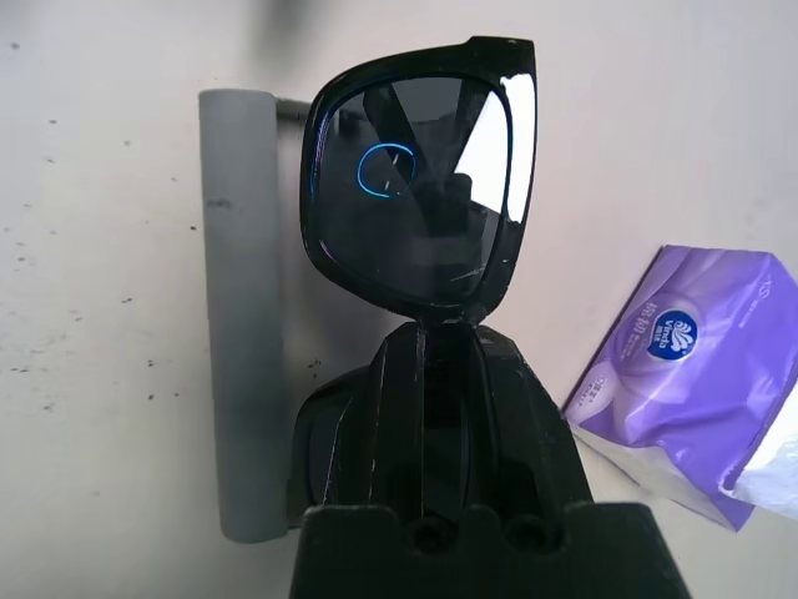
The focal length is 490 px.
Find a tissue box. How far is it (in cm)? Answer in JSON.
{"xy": [682, 399], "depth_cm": 22.3}
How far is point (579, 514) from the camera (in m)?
0.062
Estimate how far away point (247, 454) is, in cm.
16.1
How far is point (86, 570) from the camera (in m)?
0.169
